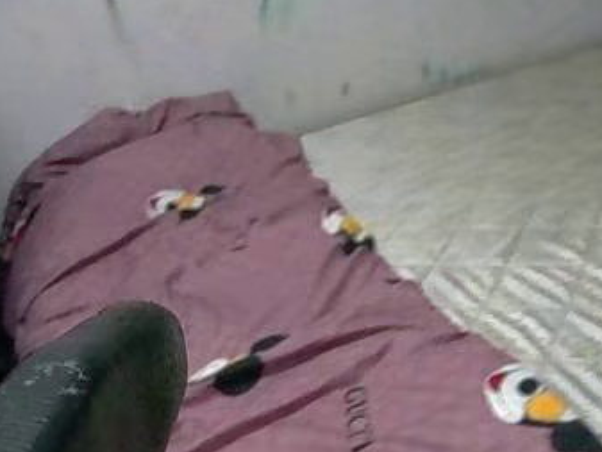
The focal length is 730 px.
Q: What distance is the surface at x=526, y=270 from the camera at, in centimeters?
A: I'd estimate 85.5 centimeters.
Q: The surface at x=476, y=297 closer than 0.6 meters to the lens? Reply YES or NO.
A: NO
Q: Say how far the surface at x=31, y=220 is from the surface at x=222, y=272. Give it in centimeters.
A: About 44.6 centimeters.
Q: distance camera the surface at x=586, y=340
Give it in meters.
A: It's roughly 0.710 meters from the lens.
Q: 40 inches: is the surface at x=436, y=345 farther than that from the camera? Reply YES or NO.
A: NO
